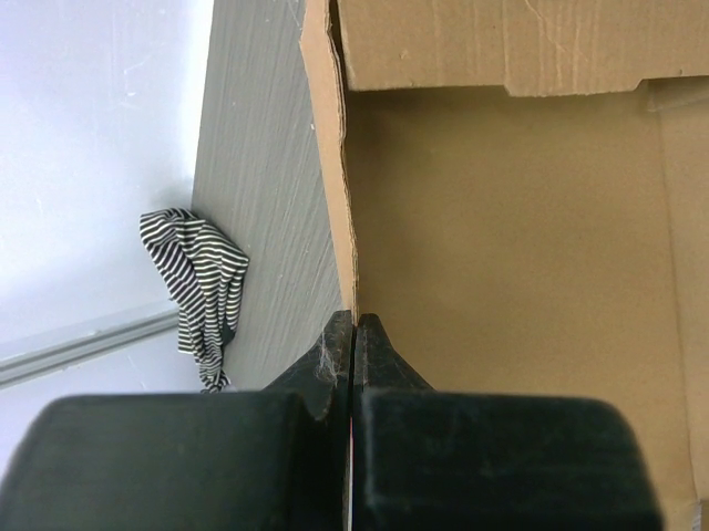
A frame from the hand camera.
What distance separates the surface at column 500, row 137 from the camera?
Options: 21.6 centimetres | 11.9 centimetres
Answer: 21.6 centimetres
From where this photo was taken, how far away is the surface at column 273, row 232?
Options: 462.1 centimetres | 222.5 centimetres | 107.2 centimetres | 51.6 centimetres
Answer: 51.6 centimetres
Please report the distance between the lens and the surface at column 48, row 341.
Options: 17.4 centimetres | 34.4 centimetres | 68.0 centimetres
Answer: 68.0 centimetres
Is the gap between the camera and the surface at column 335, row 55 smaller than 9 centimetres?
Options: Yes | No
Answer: No
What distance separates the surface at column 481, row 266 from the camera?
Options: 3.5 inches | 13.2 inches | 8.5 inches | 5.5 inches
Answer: 8.5 inches
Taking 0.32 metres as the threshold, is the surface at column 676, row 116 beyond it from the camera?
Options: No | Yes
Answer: No
